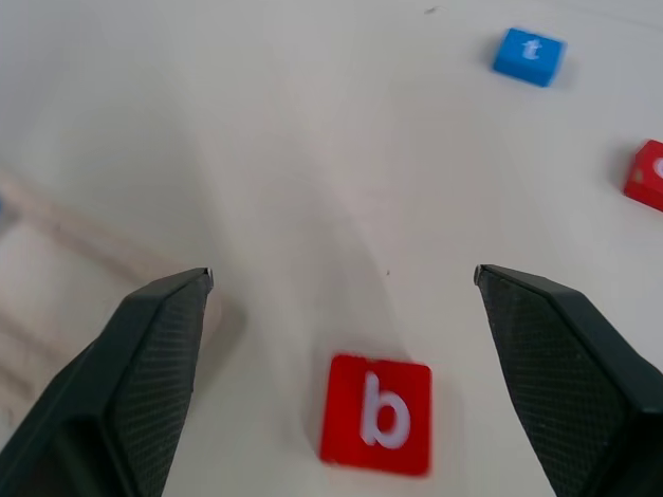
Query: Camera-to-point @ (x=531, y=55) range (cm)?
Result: 20.7
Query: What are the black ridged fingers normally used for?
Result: They are used to grip and pick up objects.
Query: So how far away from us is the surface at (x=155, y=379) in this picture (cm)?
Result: 6.8
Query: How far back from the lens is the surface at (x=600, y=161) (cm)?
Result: 18.9
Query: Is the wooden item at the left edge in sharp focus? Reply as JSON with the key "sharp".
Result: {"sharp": false}
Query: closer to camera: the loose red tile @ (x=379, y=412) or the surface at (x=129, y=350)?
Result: surface at (x=129, y=350)
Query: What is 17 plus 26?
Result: 43
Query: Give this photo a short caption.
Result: Gripper above lettered tiles on a pale surface
